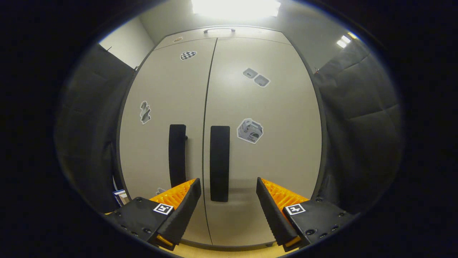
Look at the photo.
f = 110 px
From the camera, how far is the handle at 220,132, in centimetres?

about 18 centimeters

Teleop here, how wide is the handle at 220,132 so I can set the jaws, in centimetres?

about 3 centimeters

